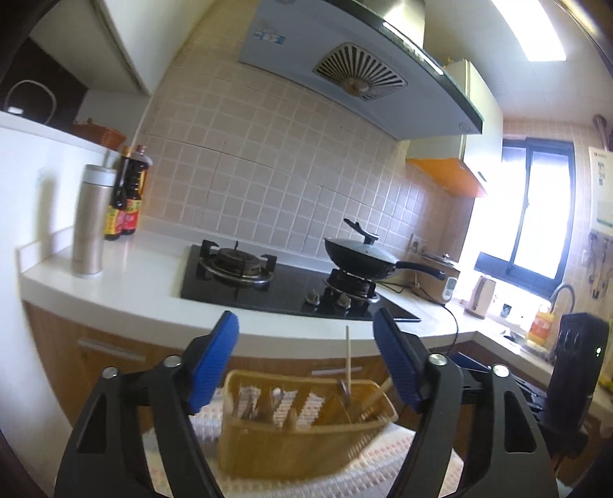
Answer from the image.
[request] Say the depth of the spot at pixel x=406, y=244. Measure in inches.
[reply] 51.2 in.
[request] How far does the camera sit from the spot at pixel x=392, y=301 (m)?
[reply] 0.859 m.
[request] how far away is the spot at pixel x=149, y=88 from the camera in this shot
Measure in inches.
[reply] 21.4 in.
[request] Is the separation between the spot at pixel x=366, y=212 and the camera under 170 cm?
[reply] Yes.
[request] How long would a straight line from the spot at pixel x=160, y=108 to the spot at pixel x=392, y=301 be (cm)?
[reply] 117.7 cm.
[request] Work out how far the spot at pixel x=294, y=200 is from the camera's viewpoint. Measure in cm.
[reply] 97.1 cm.
